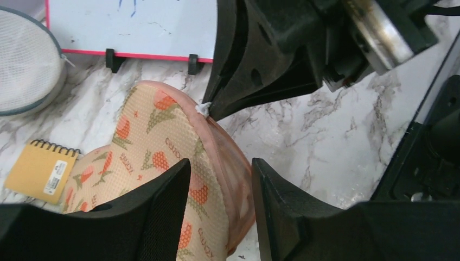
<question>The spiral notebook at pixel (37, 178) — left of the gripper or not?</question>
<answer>Yes</answer>
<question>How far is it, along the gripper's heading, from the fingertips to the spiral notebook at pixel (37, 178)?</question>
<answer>Approximately 9.7 cm</answer>
